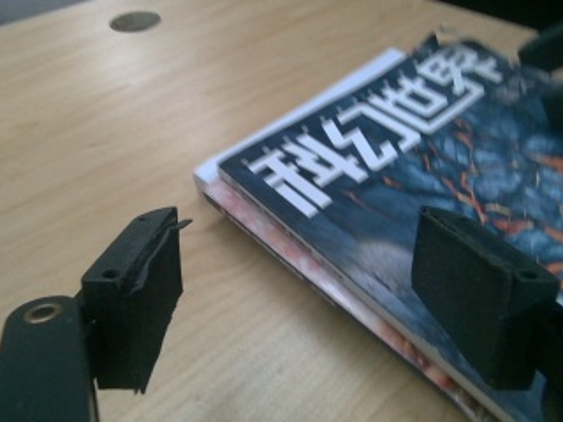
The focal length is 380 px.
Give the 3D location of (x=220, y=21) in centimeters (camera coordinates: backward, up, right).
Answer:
(-36.4, 18.2, -5.9)

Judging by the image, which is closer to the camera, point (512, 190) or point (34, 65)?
point (512, 190)

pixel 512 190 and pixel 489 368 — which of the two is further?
pixel 512 190

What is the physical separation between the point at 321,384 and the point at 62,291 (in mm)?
121

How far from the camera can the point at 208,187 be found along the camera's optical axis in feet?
0.59

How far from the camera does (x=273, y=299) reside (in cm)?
17.0

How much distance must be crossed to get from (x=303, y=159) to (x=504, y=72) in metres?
0.14

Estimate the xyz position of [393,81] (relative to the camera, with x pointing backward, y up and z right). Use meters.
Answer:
(-0.238, 0.079, 0.068)

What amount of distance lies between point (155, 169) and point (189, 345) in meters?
0.11

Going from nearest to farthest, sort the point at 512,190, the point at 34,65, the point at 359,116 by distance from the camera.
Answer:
1. the point at 512,190
2. the point at 359,116
3. the point at 34,65

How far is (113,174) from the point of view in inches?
8.66

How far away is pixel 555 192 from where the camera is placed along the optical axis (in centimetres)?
18.0

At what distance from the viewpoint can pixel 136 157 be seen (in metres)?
0.23

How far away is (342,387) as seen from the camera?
14.8 centimetres

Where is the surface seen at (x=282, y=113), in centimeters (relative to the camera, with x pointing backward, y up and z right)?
(-26.6, 6.8, 0.0)

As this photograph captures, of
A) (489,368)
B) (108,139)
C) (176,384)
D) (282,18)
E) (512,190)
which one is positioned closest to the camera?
(489,368)

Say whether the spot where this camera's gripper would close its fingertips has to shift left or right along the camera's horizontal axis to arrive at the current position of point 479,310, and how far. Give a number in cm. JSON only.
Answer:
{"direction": "right", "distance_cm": 3.7}

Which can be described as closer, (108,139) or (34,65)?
(108,139)

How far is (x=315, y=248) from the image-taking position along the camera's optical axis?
0.498 feet

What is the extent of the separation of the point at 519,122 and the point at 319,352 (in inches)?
6.47

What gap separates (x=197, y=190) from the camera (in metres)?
0.21

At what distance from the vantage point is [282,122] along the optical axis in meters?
0.23

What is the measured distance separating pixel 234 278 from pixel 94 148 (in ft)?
0.44

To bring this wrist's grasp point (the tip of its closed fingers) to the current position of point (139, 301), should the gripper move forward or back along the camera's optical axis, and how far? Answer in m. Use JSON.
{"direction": "back", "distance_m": 0.043}

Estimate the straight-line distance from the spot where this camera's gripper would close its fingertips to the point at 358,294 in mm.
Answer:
47

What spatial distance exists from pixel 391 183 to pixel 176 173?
12.1cm

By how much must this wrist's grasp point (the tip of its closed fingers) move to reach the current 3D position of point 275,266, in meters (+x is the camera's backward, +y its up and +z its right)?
(-0.068, -0.019, -0.006)
